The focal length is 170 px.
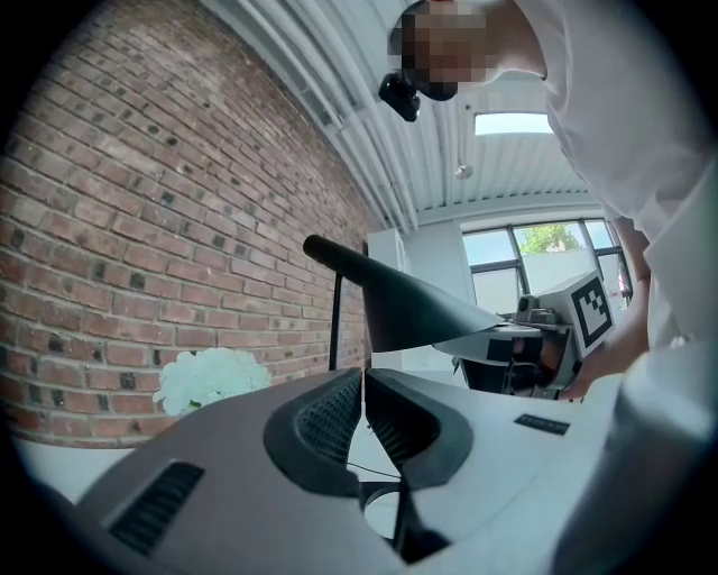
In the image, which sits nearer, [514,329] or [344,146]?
[514,329]

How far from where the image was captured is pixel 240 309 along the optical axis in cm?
48.9

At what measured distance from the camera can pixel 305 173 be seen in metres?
0.864

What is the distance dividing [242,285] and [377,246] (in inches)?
46.22

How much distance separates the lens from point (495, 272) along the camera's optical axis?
7.834ft

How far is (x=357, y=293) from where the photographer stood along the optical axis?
132.1 centimetres

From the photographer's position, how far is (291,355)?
0.655 metres

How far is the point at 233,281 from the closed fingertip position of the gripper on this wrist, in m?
0.566

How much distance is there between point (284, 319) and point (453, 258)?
2470 millimetres

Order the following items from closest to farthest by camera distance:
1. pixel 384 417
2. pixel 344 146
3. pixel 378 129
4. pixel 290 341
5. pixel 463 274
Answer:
pixel 384 417 → pixel 290 341 → pixel 378 129 → pixel 344 146 → pixel 463 274

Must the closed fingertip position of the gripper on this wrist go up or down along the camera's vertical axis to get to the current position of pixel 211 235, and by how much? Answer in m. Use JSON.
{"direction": "up", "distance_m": 0.210}

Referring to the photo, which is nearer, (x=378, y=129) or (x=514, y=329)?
(x=514, y=329)

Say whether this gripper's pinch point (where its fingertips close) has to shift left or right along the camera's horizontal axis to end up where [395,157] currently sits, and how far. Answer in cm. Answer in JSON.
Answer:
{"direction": "right", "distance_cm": 30.1}

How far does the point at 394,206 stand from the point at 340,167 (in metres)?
0.906

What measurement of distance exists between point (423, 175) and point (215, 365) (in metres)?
2.607

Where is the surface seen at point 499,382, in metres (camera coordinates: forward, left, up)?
(0.148, -0.158, -0.110)

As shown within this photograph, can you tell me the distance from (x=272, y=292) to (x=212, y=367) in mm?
509

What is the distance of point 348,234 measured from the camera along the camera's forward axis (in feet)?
4.277

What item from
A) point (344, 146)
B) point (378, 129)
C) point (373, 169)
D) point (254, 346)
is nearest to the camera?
point (254, 346)

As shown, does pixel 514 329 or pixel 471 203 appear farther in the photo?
pixel 471 203

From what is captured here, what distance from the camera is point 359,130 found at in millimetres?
1066

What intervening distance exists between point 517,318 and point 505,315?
9.610ft

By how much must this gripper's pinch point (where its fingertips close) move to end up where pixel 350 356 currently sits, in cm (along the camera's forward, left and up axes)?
(98.7, 8.7, -42.2)

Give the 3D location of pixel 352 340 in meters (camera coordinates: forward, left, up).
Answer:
(1.151, 0.066, -0.381)

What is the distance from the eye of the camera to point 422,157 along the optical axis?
171.4cm

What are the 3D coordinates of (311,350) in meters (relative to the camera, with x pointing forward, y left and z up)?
(0.771, 0.245, -0.312)

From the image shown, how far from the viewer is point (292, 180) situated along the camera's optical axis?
763mm
